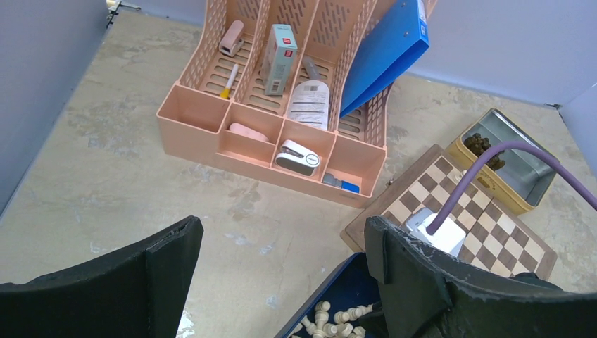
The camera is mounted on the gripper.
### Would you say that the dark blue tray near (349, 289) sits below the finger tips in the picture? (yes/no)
Yes.

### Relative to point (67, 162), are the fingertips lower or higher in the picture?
The fingertips are lower in the picture.

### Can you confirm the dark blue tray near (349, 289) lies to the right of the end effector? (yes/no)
yes

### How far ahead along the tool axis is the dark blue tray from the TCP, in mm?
84 mm in the pointing direction.

